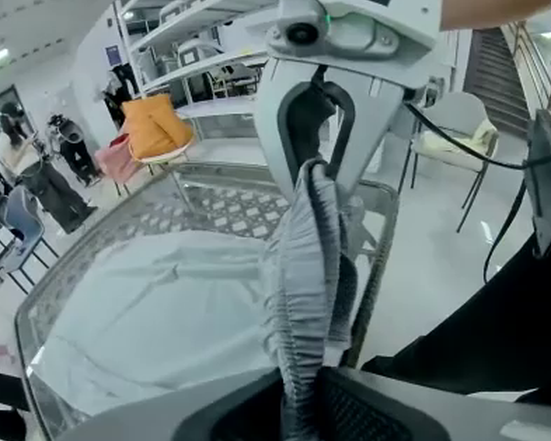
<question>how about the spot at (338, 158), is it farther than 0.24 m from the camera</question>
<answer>no</answer>
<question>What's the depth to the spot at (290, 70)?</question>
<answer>approx. 13.6 cm</answer>
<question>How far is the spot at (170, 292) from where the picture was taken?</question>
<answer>approx. 24.9 cm</answer>
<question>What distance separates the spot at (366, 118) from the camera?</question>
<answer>approx. 12.1 cm</answer>
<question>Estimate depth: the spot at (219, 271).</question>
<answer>approx. 26.1 cm</answer>
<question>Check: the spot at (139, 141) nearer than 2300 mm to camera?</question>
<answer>yes</answer>
